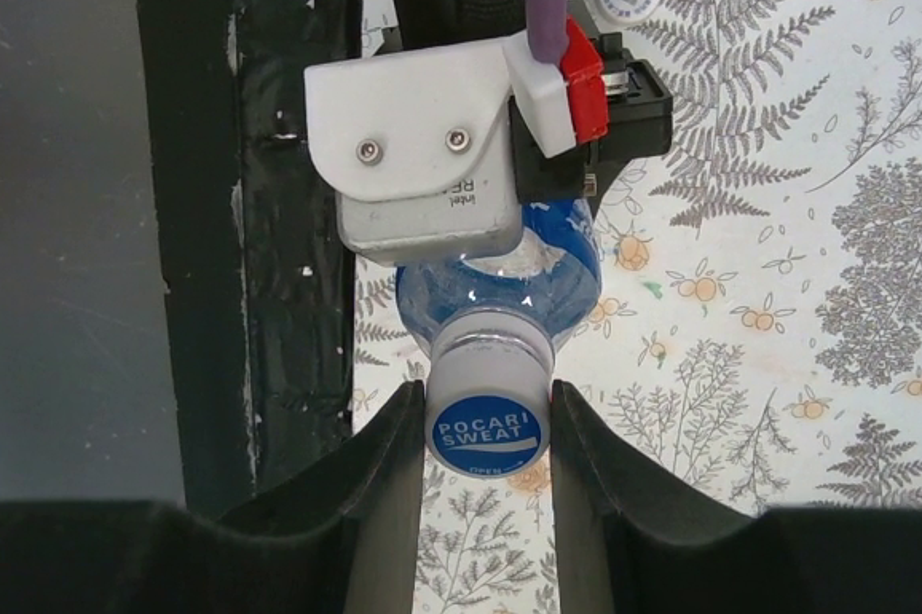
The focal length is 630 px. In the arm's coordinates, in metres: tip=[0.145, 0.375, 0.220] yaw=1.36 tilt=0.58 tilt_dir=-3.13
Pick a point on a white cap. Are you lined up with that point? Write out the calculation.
White cap: pixel (487, 391)
Where the gripper would land: (490, 395)
Gap right in the image ≈ 0.001 m
Gap up in the image ≈ 0.007 m
Image right, in the arm's axes = (cos(yaw), sin(yaw)) = (cos(1.36), sin(1.36)) = (0.209, 0.978)
Image up, in the arm's axes = (-sin(yaw), cos(yaw)) = (-0.978, 0.209)
Move = gap right × image right + gap up × image up = 0.001 × (0.209, 0.978) + 0.007 × (-0.978, 0.209) = (-0.007, 0.002) m
Goal = tip + move = (0.145, 0.375) + (-0.007, 0.002) = (0.138, 0.377) m
Length of the move = √((-0.007)² + 0.002²) = 0.007 m
Lined up (within 0.02 m)? 0.007 < 0.02, so yes
